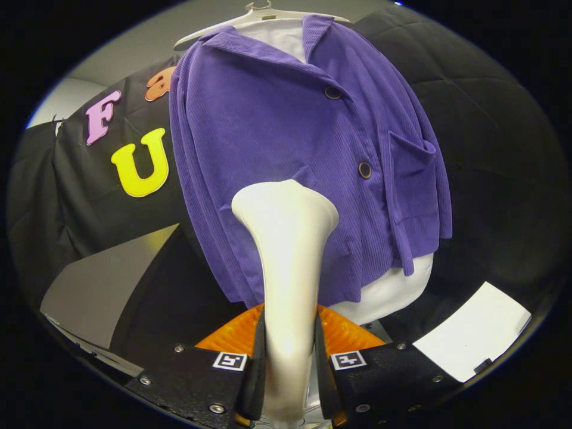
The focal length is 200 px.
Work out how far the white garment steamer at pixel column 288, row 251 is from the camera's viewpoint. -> 12.0 centimetres
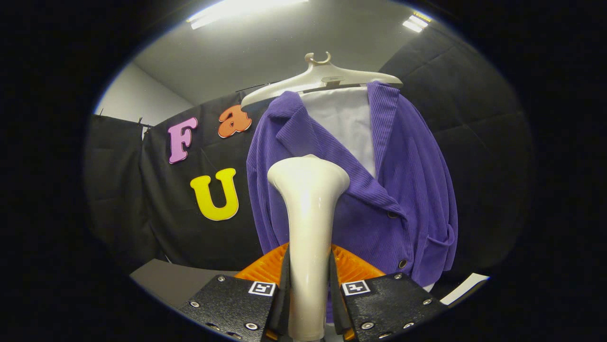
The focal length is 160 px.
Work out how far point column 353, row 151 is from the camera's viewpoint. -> 24.6 centimetres
